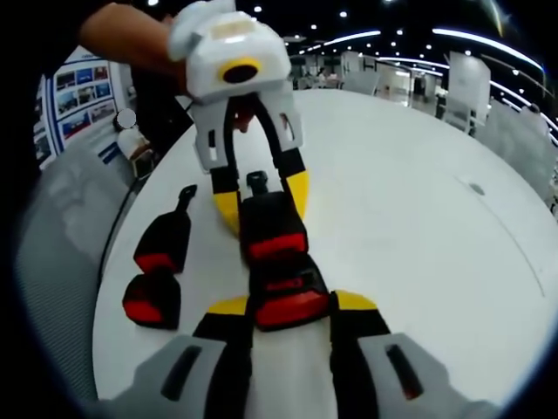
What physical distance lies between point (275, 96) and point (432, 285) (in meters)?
0.210

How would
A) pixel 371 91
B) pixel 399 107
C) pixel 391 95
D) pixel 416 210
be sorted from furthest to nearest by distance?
pixel 391 95 > pixel 371 91 > pixel 399 107 > pixel 416 210

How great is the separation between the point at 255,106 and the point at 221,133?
41mm

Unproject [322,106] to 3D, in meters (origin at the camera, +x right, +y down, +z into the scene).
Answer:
(0.148, -0.426, 0.633)

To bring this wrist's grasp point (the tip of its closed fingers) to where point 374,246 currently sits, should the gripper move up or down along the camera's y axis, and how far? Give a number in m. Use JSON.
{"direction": "up", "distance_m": 0.033}

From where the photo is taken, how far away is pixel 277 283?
106mm

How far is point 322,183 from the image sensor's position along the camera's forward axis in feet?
0.752

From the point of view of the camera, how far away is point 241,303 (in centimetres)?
9.4

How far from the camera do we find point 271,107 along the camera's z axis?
0.445 feet

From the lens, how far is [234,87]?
0.094 m

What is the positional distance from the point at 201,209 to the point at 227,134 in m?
0.112

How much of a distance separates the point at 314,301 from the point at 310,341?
1.31 inches

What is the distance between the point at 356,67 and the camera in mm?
3982

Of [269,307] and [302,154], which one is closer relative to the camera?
[269,307]

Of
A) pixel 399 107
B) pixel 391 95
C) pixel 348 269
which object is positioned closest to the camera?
pixel 348 269

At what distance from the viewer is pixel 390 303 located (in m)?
0.111

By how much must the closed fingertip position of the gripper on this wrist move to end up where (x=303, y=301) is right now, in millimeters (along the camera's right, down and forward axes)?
(7, -11, -27)

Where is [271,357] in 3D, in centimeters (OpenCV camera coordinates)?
(-0.9, 9.4, 9.4)

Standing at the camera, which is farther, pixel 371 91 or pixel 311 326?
pixel 371 91

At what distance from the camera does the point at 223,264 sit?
0.506 ft

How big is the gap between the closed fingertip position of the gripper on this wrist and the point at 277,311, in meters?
0.031

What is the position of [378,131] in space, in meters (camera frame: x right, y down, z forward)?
(0.235, -0.207, 0.384)

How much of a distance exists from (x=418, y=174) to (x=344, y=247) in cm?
20.2

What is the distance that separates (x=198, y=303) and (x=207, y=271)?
3.2 centimetres

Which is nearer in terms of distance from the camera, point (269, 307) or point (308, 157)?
point (269, 307)

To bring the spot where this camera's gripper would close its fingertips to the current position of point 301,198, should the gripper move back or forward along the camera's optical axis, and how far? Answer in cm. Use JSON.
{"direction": "forward", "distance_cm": 4.5}

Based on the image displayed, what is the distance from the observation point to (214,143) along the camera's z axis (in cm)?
13.6
